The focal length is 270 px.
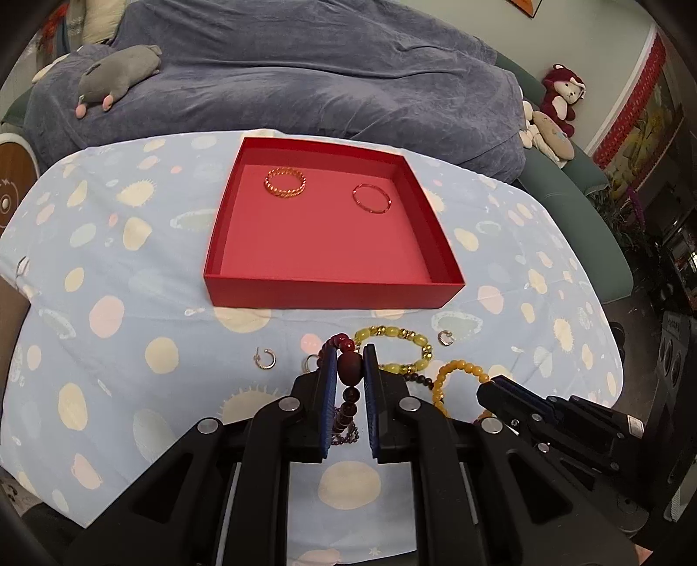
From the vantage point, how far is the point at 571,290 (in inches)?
16.13

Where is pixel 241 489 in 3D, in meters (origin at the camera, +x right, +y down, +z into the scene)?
(-0.024, 0.046, 0.043)

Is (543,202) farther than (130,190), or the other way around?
(543,202)

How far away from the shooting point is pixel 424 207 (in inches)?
12.77

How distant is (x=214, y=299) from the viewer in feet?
0.699

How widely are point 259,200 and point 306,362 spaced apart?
210mm

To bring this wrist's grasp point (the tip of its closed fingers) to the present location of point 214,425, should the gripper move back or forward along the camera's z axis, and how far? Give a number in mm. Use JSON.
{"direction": "back", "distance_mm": 66}

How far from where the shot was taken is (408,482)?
180mm

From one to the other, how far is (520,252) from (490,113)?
1019mm

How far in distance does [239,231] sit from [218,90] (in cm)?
73.0

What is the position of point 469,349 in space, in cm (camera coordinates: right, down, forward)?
(13.4, 7.4, 27.1)

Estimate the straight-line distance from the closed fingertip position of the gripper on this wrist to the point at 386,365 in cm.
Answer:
11.8

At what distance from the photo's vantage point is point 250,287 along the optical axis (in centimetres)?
20.3

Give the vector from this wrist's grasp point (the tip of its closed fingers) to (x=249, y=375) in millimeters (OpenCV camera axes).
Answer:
(-82, 42, 71)

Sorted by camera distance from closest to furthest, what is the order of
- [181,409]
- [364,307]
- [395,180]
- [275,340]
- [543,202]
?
[181,409] < [275,340] < [364,307] < [395,180] < [543,202]

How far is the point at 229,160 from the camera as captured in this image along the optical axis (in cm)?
34.9

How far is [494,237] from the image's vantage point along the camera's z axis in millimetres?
410

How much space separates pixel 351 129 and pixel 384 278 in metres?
0.716

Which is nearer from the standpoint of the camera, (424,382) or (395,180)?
(424,382)

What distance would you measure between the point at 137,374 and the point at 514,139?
1522 millimetres

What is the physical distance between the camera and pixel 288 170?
35.4 cm

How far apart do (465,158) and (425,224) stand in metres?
0.858

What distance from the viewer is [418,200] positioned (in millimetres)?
337

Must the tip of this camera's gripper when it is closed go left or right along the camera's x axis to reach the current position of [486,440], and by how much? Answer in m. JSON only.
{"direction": "right", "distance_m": 0.039}

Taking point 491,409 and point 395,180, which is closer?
point 491,409

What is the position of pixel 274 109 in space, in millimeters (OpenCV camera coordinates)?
(-235, -543, 689)

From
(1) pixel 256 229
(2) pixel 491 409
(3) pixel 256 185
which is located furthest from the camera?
(3) pixel 256 185
